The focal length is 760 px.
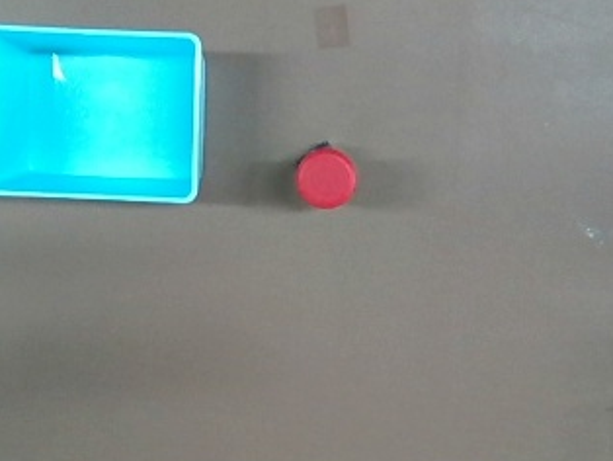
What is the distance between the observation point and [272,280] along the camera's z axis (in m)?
0.569

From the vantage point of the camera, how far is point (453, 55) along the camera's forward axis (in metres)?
0.546

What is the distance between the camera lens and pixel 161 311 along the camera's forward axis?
57.1 cm

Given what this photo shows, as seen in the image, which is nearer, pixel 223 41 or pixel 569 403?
pixel 223 41

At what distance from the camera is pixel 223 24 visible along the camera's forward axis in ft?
1.782

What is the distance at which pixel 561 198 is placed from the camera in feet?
1.838

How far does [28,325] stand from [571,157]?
1.393ft

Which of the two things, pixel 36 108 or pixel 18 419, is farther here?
pixel 18 419

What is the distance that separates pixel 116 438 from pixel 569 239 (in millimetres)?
376

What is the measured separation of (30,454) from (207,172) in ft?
0.845

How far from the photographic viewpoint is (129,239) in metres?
0.564

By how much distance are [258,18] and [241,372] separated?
0.263 metres

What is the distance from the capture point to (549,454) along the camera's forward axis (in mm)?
587

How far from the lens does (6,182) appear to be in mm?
509

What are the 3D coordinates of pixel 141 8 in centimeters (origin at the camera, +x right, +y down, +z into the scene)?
(-11.9, -16.0, 54.2)

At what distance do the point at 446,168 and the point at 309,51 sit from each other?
13.2cm

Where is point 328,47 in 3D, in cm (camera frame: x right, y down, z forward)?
(1.6, -13.3, 54.6)

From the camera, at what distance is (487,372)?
1.897ft

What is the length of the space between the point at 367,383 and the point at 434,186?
0.158 meters

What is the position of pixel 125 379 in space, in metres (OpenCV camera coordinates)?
(-0.137, 0.113, 0.578)
